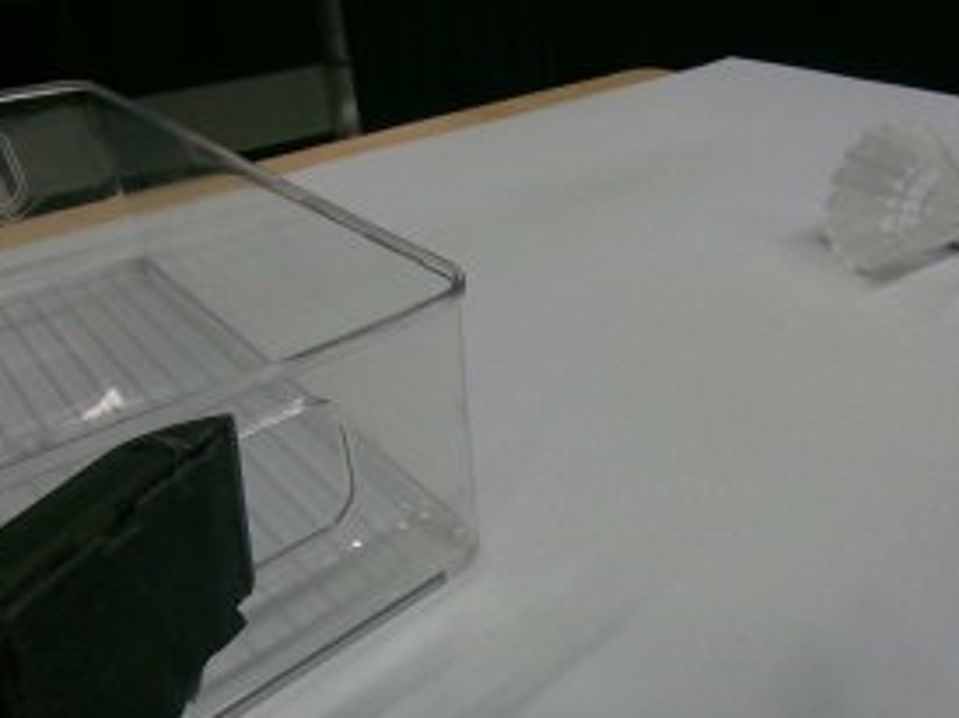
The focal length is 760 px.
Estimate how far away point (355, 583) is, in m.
0.176
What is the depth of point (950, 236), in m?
0.336
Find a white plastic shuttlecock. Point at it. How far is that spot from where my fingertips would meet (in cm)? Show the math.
Where the fingertips would meet: at (614, 471), depth ~ 11.4 cm
White plastic shuttlecock: at (908, 208), depth ~ 32.3 cm
Forward = object depth - fingertip depth = 32.3 - 11.4 = 20.9 cm
Right of the fingertips ~ 14.4 cm
Down from the fingertips ~ -9.8 cm
Total distance = sqrt(forward**2 + right**2 + down**2) = sqrt(20.9**2 + 14.4**2 + (-9.8)**2) = 27.2 cm
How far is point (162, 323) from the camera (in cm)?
29.5
